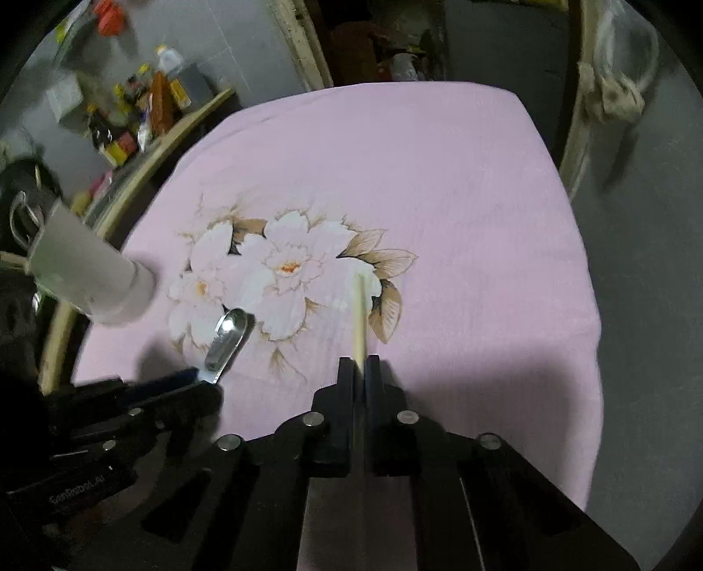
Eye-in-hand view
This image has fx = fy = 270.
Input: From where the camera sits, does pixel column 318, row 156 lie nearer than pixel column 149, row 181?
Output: Yes.
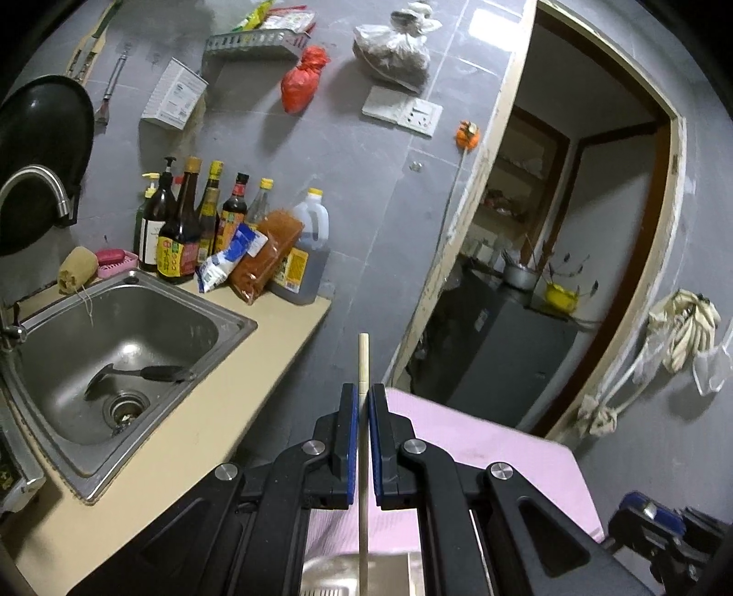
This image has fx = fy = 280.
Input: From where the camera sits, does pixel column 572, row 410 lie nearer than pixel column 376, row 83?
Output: No.
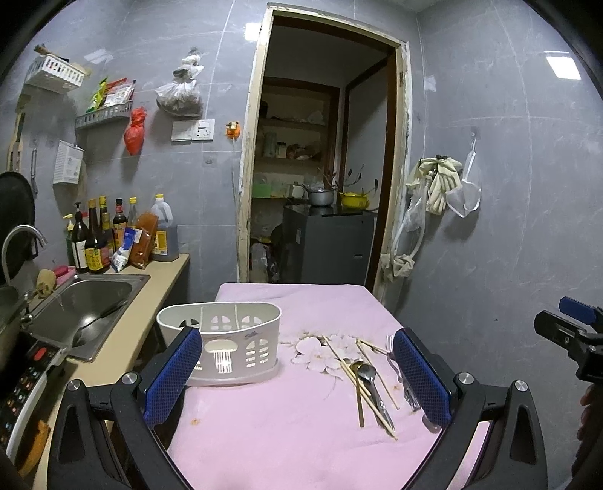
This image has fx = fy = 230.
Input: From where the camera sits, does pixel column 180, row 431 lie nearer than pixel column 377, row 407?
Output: Yes.
